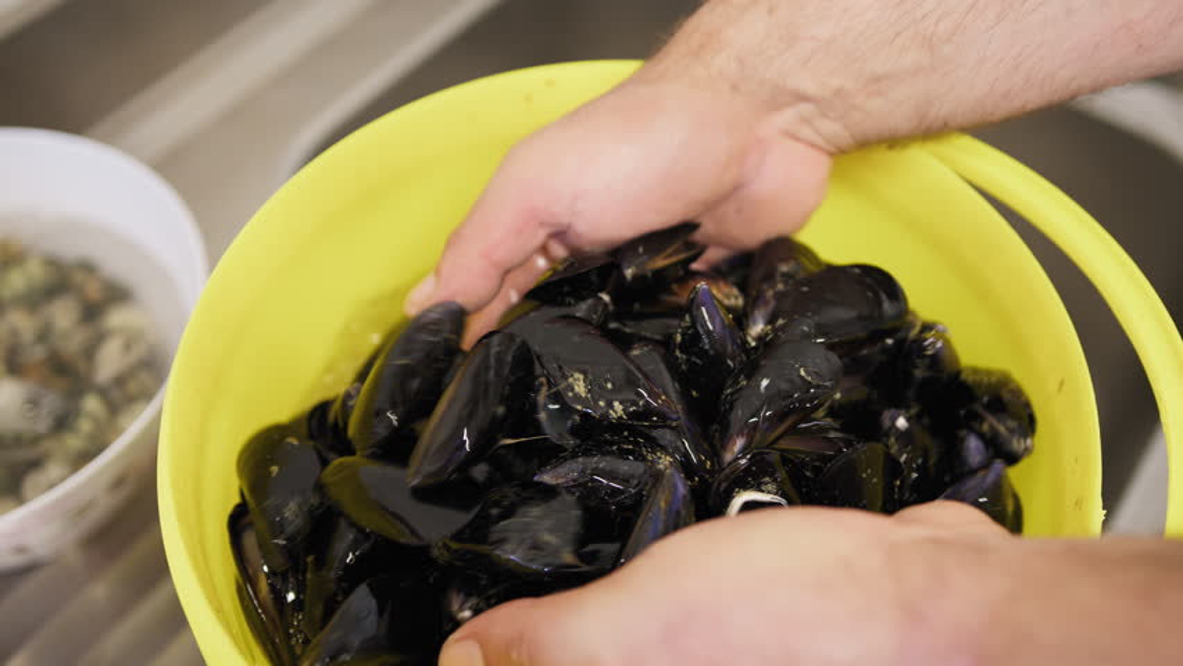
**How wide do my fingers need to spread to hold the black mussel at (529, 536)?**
2.8 cm

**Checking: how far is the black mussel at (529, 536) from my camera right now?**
27.7 cm

